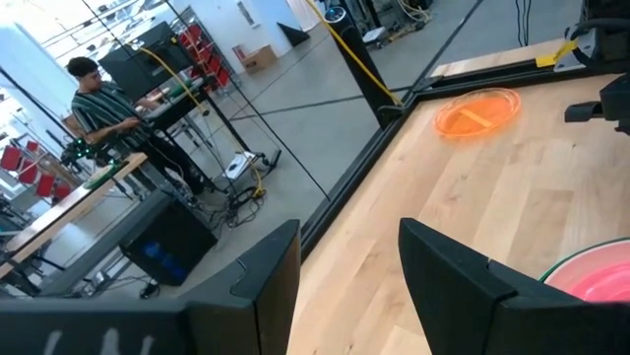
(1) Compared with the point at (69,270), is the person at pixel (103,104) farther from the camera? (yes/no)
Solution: yes
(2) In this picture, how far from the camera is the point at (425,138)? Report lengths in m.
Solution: 0.664
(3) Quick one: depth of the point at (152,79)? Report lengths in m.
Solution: 2.421
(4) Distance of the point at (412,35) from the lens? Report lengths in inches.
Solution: 153.6
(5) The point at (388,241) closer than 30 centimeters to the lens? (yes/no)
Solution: no
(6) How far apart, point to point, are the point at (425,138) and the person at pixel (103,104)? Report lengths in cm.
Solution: 264.4
